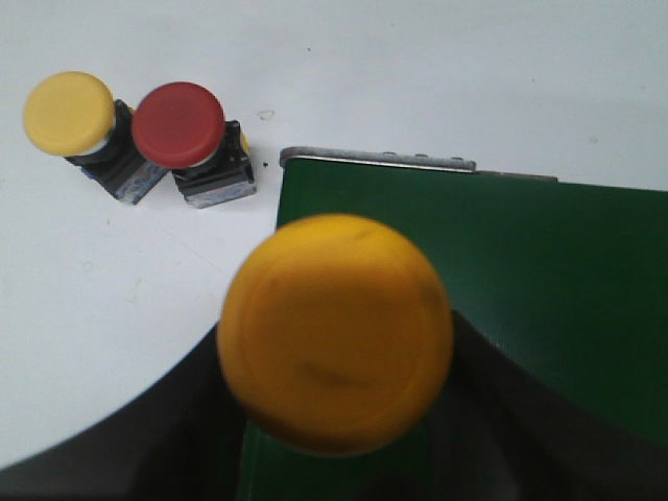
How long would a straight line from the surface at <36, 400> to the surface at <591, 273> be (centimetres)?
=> I'd say 26.7 cm.
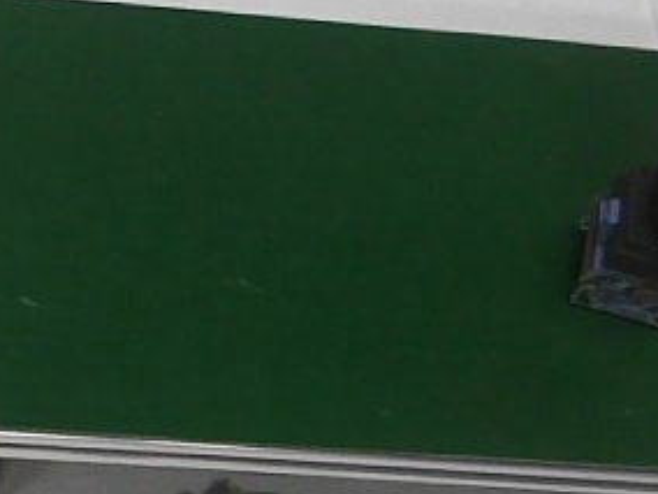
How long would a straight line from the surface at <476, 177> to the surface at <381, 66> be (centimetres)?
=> I'd say 4.9 cm.
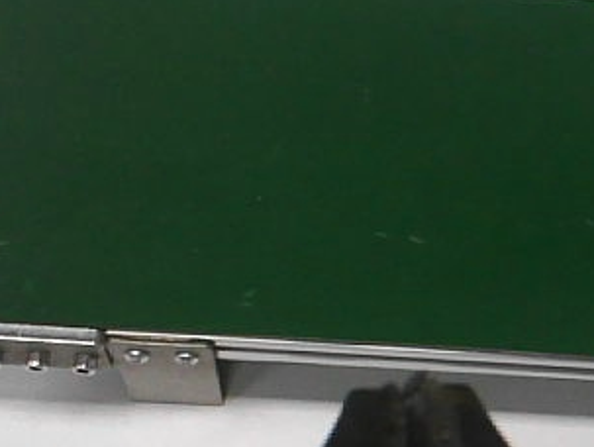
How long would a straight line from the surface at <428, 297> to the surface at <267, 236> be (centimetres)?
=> I'd say 5.7 cm.
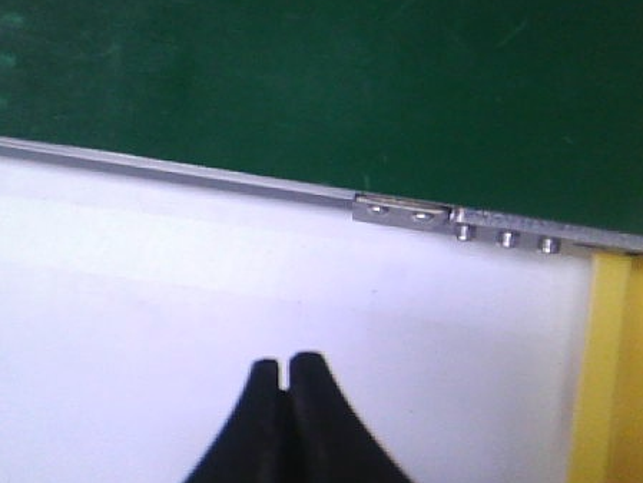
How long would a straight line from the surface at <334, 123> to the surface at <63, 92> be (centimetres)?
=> I'd say 9.6 cm.
